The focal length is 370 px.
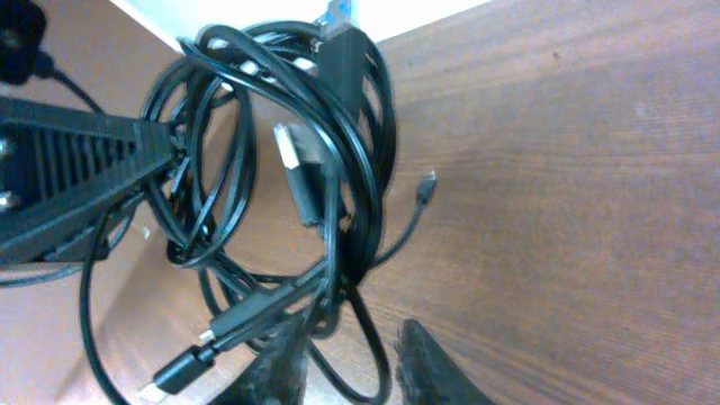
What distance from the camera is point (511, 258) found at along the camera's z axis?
265mm

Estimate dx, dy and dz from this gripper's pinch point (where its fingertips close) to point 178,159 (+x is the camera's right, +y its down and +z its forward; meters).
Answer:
(-0.075, -0.053, 0.058)

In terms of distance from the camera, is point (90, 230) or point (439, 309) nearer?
point (90, 230)

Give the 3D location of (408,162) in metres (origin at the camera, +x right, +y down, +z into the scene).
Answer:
(0.056, -0.043, 0.393)

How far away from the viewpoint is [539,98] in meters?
0.319

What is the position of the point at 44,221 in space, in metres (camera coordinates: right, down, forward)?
(-0.117, 0.007, 0.136)

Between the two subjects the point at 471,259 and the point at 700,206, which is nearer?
the point at 700,206

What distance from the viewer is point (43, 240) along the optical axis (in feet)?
0.460

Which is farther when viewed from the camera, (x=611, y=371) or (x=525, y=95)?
(x=525, y=95)

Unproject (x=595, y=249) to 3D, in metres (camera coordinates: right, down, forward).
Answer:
(0.152, 0.030, 0.231)

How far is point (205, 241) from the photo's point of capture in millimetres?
150

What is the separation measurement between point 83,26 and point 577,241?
974 mm

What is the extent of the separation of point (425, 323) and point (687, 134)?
8.46 inches

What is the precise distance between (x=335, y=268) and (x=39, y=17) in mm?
195

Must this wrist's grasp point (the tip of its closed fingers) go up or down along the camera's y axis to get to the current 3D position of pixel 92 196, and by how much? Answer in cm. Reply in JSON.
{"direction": "up", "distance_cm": 3.7}

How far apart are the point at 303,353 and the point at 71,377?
3.086ft

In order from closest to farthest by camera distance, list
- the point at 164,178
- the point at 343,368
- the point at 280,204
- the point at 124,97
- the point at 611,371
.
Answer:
the point at 164,178
the point at 611,371
the point at 343,368
the point at 280,204
the point at 124,97

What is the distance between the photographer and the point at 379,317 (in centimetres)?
31.6

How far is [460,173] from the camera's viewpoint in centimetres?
33.6

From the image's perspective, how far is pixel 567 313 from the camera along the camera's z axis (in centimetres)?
22.4

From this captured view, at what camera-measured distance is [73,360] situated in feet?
2.516

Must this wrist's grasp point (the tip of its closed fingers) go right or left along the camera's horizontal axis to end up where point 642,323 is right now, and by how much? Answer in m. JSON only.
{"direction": "right", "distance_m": 0.156}

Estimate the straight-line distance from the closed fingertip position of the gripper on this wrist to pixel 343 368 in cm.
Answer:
24.5

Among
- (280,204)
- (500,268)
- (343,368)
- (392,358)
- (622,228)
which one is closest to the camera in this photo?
(622,228)

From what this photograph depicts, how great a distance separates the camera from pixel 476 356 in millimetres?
247

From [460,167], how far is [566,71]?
120 millimetres

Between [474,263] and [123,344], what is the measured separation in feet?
2.216
